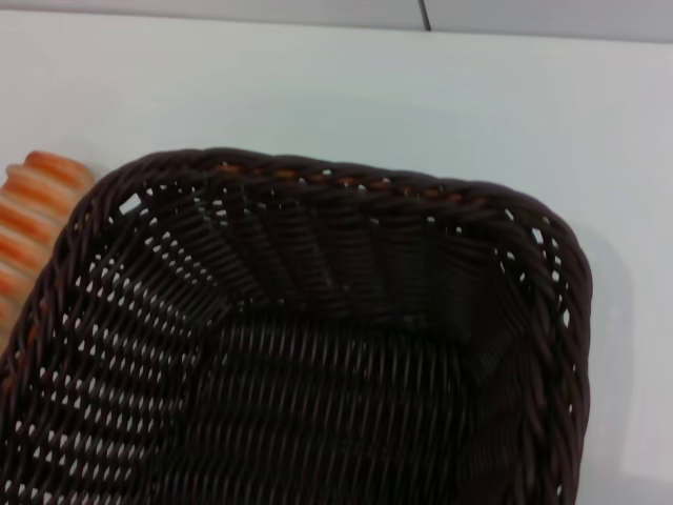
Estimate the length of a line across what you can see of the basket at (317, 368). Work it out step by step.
Actual span ≈ 20.4 cm
Opposite edges: (15, 326), (589, 326)
Span in pixels = 589 - 15 = 574 px
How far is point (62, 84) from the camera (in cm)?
46.2
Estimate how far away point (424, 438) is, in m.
0.272
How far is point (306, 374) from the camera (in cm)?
30.0
